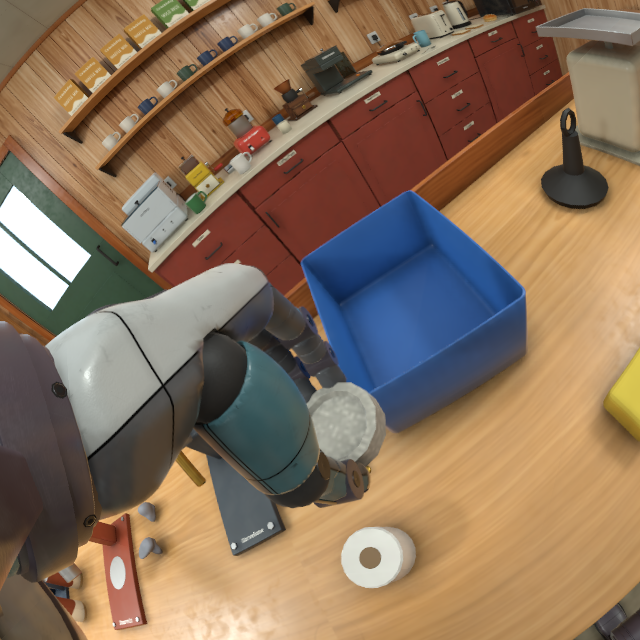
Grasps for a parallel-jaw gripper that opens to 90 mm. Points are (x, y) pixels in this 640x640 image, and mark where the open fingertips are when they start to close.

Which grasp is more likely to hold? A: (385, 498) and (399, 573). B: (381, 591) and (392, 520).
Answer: B

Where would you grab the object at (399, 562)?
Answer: [[375, 519], [388, 593]]

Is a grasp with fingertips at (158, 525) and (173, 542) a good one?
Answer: No

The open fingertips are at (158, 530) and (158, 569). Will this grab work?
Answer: Yes

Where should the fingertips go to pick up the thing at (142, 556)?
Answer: [[150, 536], [163, 562]]

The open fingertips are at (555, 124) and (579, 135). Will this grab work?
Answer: Yes

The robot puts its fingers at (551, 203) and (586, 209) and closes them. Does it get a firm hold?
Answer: No

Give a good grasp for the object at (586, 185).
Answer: [[547, 128], [585, 131]]

